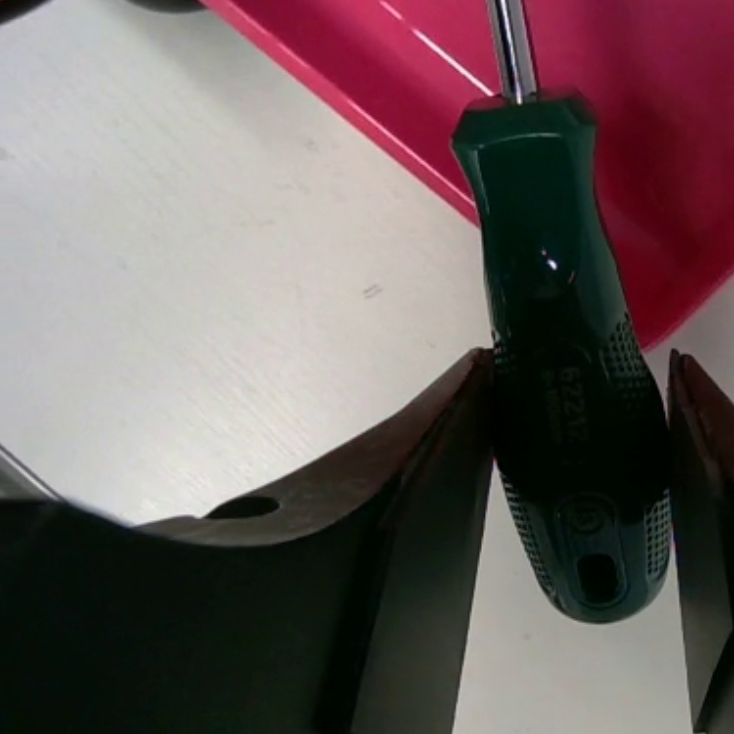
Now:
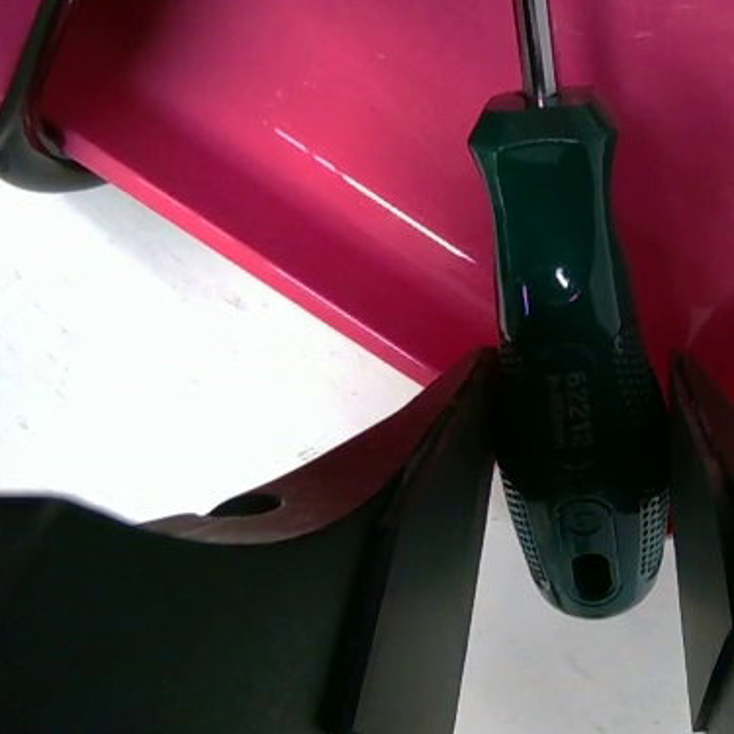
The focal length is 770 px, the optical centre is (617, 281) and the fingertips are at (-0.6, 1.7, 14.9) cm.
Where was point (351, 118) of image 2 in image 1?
out of view
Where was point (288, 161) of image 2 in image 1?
[359, 5]
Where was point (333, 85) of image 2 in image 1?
out of view
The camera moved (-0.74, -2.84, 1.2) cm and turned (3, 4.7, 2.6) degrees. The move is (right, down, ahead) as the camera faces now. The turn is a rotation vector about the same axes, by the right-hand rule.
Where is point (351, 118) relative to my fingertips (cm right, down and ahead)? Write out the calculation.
In image 1: out of view, so can't triangulate
Depth by eye ≈ 17.0 cm
Right of the camera = (x - centre x) × depth / focal length = (351 - 617) × 17.0 / 770 = -5.9 cm
Down from the camera = (y - centre y) × depth / focal length = (118 - 281) × 17.0 / 770 = -3.6 cm
From the fingertips = (right, down, depth) - fingertips = (-5.9, -3.6, 17.0) - (-0.6, 1.7, 14.9) = (-5.3, -5.3, 2.1) cm
Between the fingers? no
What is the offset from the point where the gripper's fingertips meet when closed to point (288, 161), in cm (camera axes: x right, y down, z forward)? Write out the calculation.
In image 1: (359, 5)
Lens distortion: small
Corrected for the turn = (359, 5) rotated by (-3, -4.7, -2.6) degrees = (280, 55)
Shift in y = 55 - 161 = -106 px
Pixels from centre = 55 - 281 = -226 px
Depth = (focal length × move down - pixels from centre × move ahead) / shift = (770 × (-2.84) - (-226) × 1.2) / (-106) = (-2186.8 - (-271.2)) / (-106) = -1915.6 / (-106) = 18.1 cm
Right of the camera = (x - centre x) × depth / focal length = (288 - 617) × 18.1 / 770 = -7.7 cm
Down from the camera = (y - centre y) × depth / focal length = (161 - 281) × 18.1 / 770 = -2.8 cm
From the fingertips = (right, down, depth) - fingertips = (-7.7, -2.8, 18.1) - (-0.6, 1.7, 14.9) = (-7.1, -4.5, 3.2) cm
Between the fingers? no
